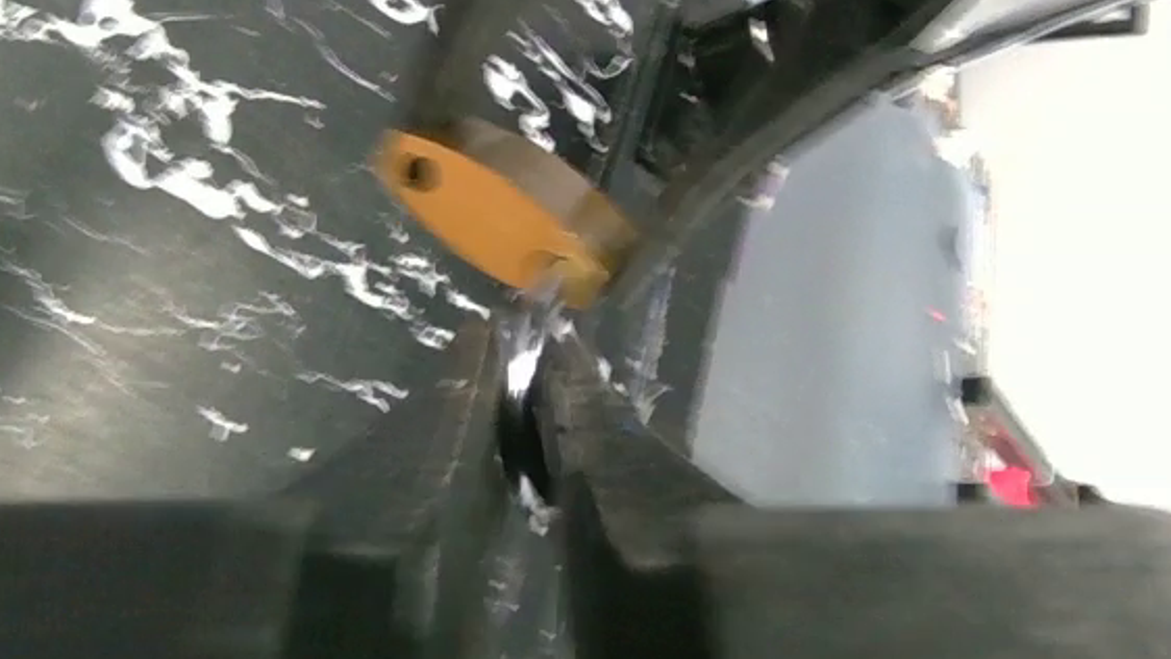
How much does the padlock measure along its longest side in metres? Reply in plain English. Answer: Looks like 0.05 metres.
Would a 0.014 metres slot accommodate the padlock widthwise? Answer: No.
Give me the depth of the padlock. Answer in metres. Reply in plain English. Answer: Depth: 0.17 metres.
